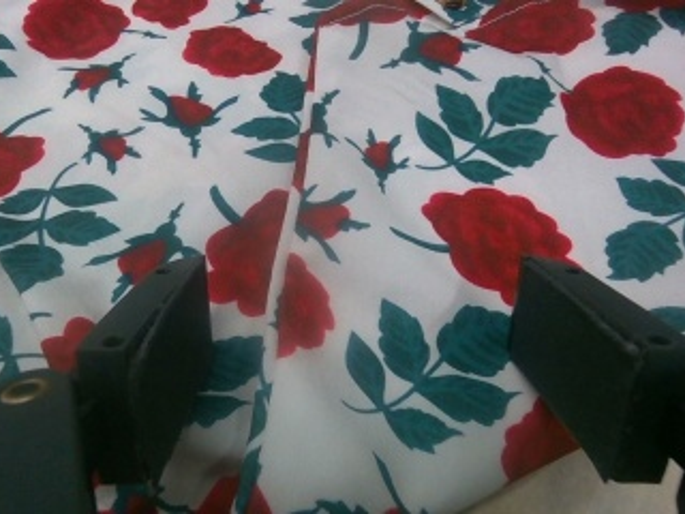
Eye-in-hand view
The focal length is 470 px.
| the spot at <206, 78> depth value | 150 mm |
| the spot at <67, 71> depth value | 149 mm |
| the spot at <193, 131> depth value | 138 mm |
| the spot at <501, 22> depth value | 165 mm |
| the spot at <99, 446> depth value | 61 mm |
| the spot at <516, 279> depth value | 101 mm |
